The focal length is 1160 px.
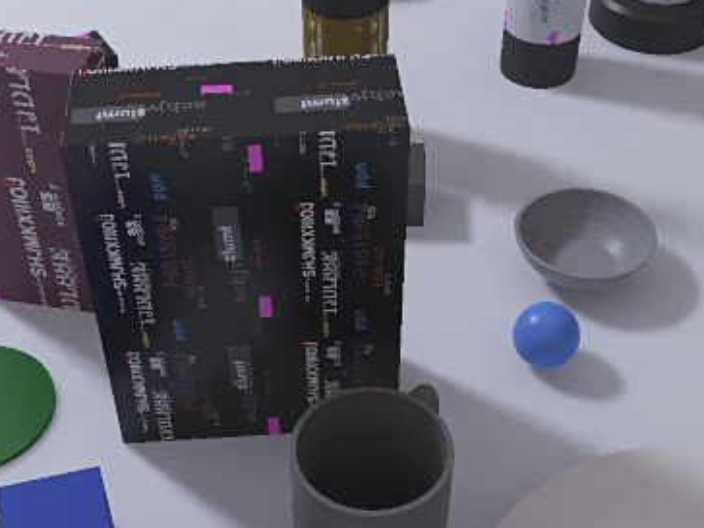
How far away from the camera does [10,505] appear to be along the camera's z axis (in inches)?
22.09

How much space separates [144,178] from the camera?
529 millimetres

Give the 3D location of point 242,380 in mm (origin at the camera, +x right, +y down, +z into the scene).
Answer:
(-60, 63, 626)

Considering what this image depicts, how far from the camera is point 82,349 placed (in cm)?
71.0

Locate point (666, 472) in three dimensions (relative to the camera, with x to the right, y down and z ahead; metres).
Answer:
(0.169, 0.113, 0.626)

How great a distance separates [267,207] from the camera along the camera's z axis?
547mm

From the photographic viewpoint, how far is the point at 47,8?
3.337 ft

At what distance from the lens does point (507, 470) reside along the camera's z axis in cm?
64.2

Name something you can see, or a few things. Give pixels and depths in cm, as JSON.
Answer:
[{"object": "ball", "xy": [546, 335], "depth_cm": 67.3}, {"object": "bowl", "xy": [585, 236], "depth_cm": 78.2}]

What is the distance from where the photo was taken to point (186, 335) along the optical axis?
1.967 ft

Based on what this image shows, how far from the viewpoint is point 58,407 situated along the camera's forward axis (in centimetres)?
67.5
